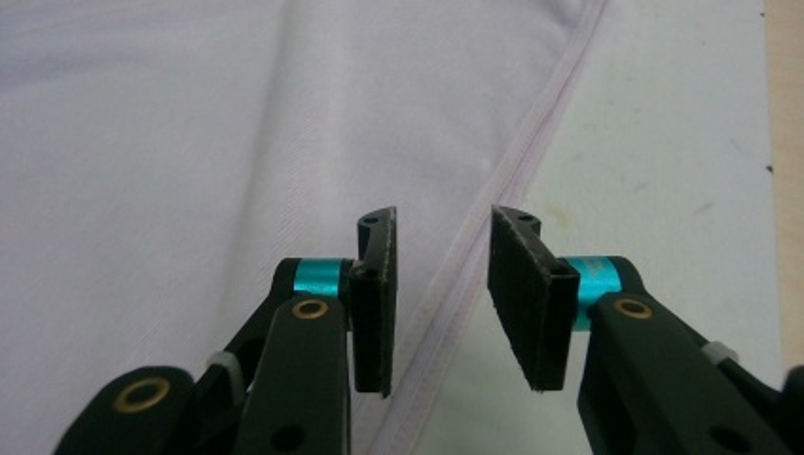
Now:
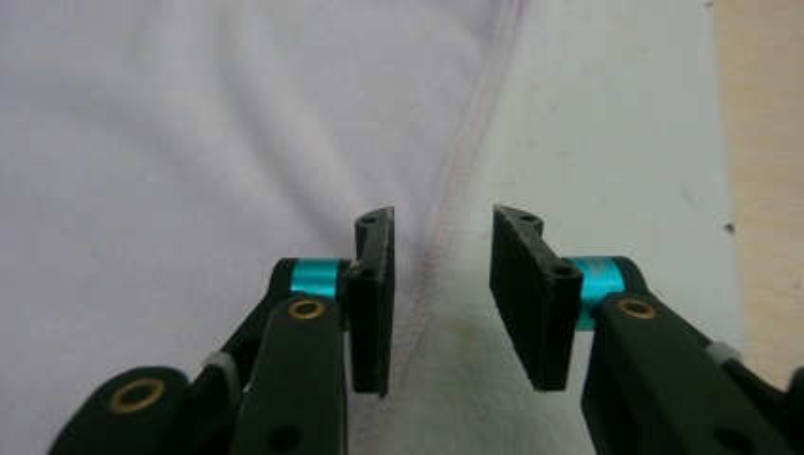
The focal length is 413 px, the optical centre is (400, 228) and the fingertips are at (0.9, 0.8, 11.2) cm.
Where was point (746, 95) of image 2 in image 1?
[791, 88]
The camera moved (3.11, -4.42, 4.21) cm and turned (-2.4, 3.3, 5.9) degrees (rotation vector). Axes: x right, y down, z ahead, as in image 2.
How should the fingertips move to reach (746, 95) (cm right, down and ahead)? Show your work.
Match in image 1: (791, 88)
Lens distortion: small
With the camera's turn undone = (791, 88) rotated by (2.4, -3.3, -5.9) degrees = (738, 39)
Parallax in y = 39 - 95 = -56 px
Pixels from centre = 39 - 228 = -189 px
Depth = (focal length · move down - pixels from centre · move ahead) / parallax = (413 · (-4.42) - (-189) · 4.21) / (-56) = (-1825.46 - (-795.69)) / (-56) = -1029.77 / (-56) = 18.4 cm
Right of the camera ≈ 15.6 cm
Down from the camera ≈ -6.0 cm
From the fingertips = (right, down, depth) - fingertips = (15.6, -6.0, 18.4) - (0.9, 0.8, 11.2) = (14.7, -6.8, 7.2) cm
Between the fingers? no
